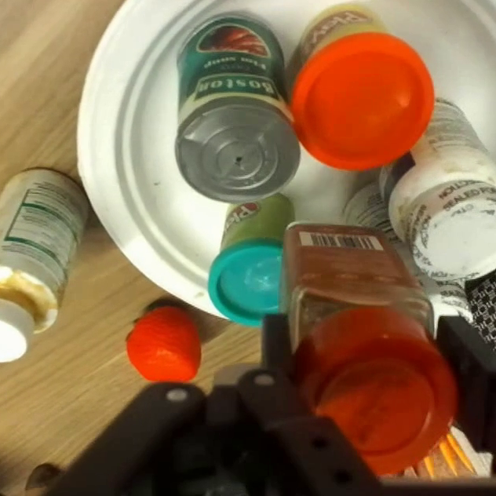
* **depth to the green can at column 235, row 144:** 20.1 cm
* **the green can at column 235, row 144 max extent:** 7.5 cm
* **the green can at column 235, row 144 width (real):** 3.8 cm
